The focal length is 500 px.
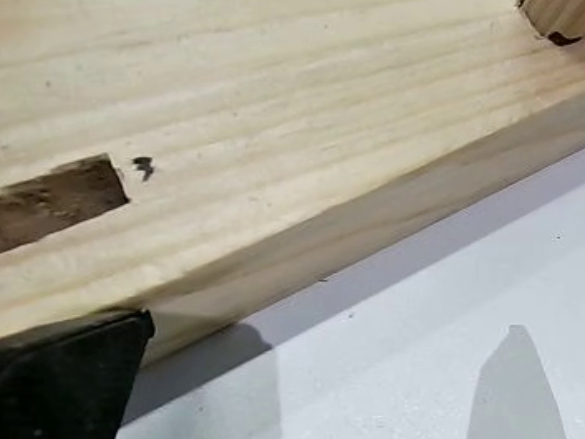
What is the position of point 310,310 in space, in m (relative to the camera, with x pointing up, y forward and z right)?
(-0.022, 0.123, 0.004)

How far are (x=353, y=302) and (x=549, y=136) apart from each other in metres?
0.069

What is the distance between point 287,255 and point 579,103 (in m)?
0.085

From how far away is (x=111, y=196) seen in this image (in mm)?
113

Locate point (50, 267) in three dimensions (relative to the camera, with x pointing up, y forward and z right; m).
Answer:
(-0.009, 0.100, -0.044)

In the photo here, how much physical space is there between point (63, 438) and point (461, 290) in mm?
91

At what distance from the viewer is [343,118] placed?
0.386 feet

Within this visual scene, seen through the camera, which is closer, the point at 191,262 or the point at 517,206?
the point at 191,262

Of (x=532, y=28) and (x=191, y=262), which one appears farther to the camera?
(x=532, y=28)

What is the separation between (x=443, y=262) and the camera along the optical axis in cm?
12.7

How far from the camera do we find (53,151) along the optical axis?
113mm

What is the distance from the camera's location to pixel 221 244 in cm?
10.1

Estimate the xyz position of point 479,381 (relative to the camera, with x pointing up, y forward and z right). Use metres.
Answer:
(-0.038, 0.110, 0.044)

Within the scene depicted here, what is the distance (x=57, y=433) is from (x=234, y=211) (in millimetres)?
50

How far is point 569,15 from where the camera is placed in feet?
0.411

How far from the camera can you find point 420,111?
0.390ft

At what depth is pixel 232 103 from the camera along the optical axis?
120 mm

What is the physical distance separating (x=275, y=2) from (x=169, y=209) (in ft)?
0.209

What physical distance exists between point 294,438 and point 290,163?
6.0 cm

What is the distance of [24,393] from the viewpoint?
62mm
